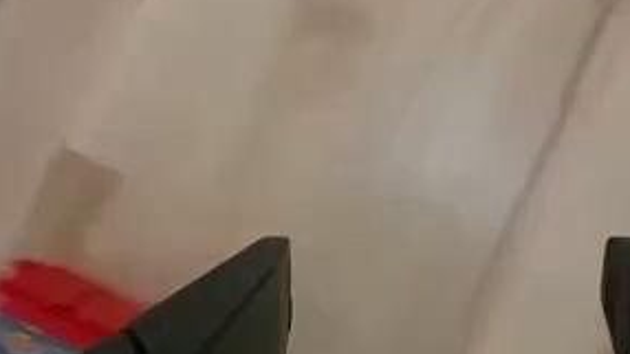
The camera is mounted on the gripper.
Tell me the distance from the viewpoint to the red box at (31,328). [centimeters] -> The camera is separated from the red box at (31,328) by 22.6 cm.
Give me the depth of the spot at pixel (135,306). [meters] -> The range from the camera to the spot at pixel (135,306) is 0.264 m.
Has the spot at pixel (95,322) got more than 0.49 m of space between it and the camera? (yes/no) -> No.
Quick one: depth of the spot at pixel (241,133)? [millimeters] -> The depth of the spot at pixel (241,133) is 272 mm.
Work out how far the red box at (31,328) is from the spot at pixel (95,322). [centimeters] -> The vector from the red box at (31,328) to the spot at pixel (95,322) has a length of 1.8 cm.
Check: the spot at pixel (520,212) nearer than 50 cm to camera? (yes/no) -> Yes.
